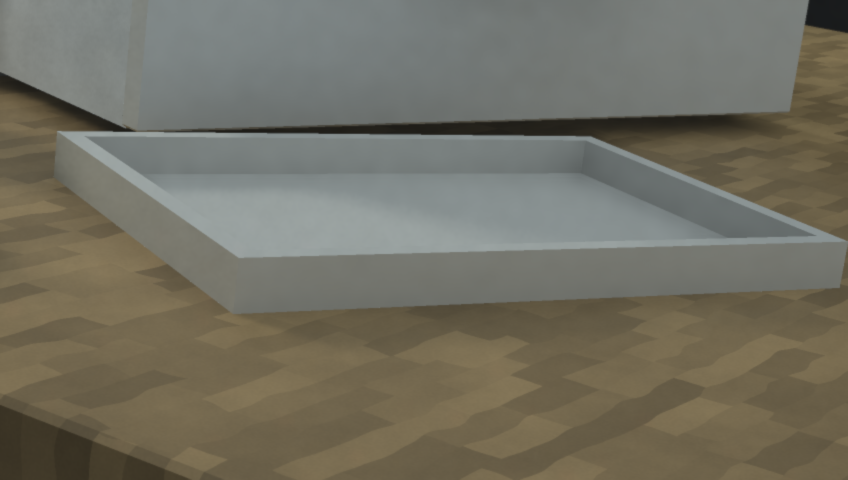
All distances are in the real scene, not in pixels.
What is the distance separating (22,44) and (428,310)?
1.010 ft

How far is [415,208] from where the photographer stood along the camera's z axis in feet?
2.287

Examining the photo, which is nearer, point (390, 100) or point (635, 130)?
point (390, 100)

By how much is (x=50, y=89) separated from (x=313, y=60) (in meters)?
0.114

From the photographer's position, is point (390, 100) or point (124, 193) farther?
point (390, 100)

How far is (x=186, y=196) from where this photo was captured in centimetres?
67.2

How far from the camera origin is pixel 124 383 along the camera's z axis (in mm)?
483

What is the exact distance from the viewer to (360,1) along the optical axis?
786mm

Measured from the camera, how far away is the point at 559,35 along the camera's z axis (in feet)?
2.828

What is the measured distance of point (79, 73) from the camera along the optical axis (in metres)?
0.773

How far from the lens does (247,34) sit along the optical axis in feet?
2.478

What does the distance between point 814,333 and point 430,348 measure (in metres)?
0.141

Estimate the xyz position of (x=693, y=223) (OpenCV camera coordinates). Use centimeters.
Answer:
(10.5, -0.6, 73.0)

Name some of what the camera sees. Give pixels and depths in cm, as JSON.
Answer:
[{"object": "tray", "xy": [429, 210], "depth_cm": 69.7}]

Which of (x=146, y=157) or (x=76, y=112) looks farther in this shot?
(x=76, y=112)

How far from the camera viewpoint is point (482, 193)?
0.735m

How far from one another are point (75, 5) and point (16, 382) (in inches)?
12.93

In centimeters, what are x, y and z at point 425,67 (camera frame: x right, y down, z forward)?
(0.1, -7.5, 81.8)
